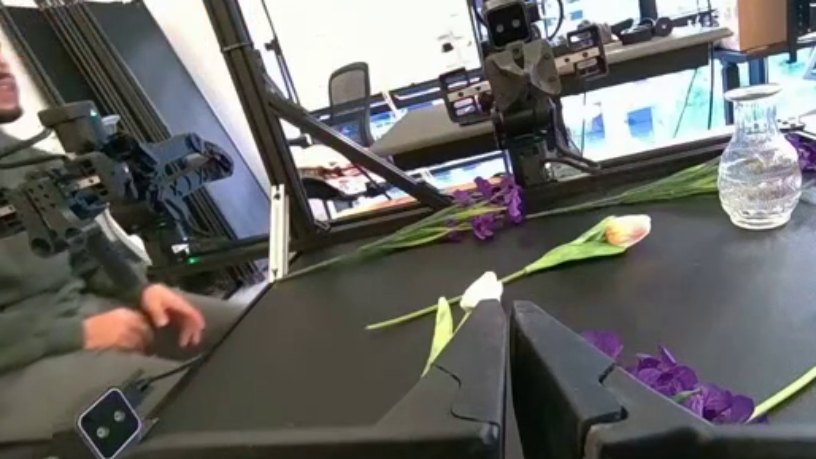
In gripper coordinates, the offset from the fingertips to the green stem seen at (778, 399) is 7 in to the right, 6 in down and 6 in forward.
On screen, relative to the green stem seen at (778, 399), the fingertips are higher.
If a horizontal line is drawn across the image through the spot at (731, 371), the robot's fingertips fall above it.
